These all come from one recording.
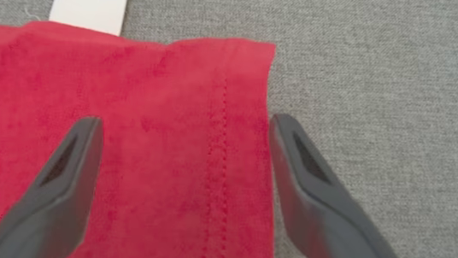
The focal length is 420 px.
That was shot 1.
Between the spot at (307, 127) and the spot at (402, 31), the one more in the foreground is the spot at (307, 127).
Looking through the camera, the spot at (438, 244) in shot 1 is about 14.3 cm away.
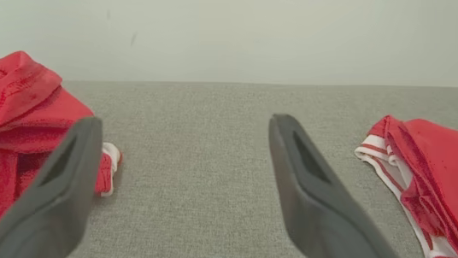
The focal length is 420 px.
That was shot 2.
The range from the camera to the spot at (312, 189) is 8.9 cm.
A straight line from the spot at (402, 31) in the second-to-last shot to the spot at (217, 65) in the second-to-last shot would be 8.1 cm long.
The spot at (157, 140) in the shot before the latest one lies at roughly 14.1 cm from the camera.
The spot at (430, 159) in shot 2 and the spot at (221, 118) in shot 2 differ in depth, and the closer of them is the spot at (430, 159) in shot 2.
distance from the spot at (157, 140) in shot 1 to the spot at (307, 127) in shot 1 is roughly 5.3 cm
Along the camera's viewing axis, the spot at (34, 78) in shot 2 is 23.4 cm out.
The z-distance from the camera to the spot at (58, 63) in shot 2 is 62.0 cm.
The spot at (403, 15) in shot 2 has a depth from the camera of 58.3 cm.
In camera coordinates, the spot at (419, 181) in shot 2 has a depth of 27.1 cm.
